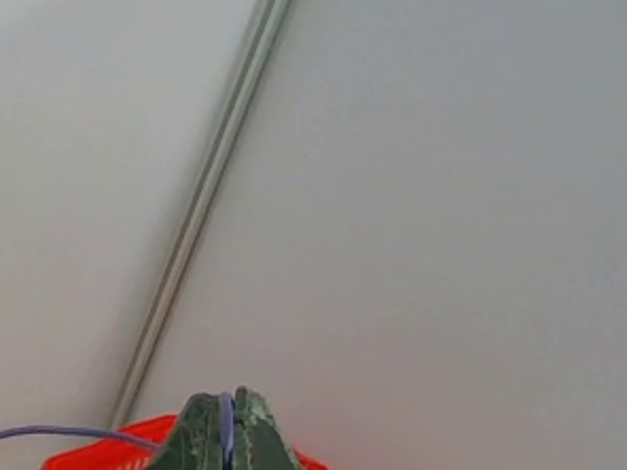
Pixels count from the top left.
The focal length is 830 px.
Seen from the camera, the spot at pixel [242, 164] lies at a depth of 1090 millimeters.
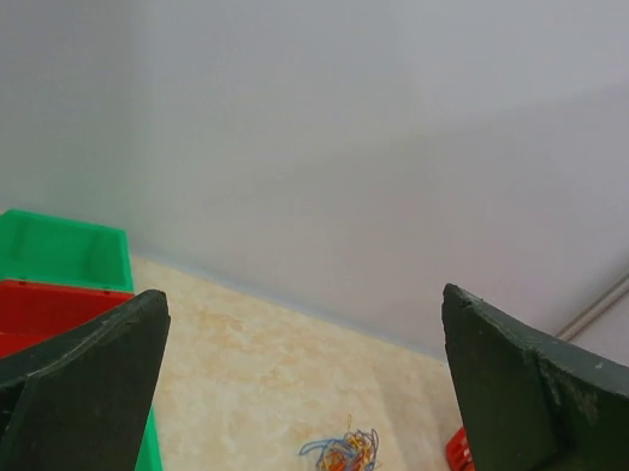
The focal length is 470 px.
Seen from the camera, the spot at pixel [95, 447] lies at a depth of 97 millimeters.
